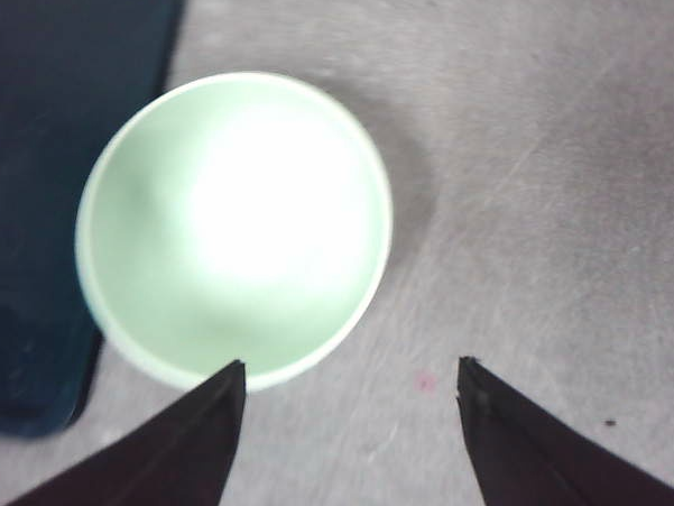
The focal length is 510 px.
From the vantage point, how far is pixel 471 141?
27.0cm

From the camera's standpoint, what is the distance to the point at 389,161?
0.897ft

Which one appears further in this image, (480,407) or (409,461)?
(409,461)

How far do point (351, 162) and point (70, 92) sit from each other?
17.2 centimetres

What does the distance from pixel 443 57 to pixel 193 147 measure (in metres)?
0.14

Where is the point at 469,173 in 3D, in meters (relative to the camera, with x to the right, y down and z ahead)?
(0.070, -0.042, 0.268)

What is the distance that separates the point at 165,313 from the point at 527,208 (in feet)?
0.63

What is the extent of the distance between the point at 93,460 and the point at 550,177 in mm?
246

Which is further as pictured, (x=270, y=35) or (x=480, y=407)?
(x=270, y=35)

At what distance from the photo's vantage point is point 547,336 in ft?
0.83

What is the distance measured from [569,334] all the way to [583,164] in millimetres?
89

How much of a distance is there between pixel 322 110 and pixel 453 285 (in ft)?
0.36

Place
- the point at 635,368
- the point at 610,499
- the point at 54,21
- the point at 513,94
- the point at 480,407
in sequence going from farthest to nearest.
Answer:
the point at 54,21 → the point at 513,94 → the point at 635,368 → the point at 480,407 → the point at 610,499

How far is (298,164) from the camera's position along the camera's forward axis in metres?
0.28

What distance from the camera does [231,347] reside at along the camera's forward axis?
0.26 m

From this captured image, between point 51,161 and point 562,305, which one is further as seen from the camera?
point 51,161

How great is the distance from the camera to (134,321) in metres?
0.23

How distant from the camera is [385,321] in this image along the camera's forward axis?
262mm

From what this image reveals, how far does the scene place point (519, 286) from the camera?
0.26 meters

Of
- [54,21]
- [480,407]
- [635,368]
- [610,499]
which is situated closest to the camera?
[610,499]

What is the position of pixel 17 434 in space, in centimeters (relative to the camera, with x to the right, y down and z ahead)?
(-16.3, 9.3, 26.3)

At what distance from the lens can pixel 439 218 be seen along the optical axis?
0.27 m

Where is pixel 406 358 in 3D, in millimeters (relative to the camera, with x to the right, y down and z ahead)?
(36, 54, 258)
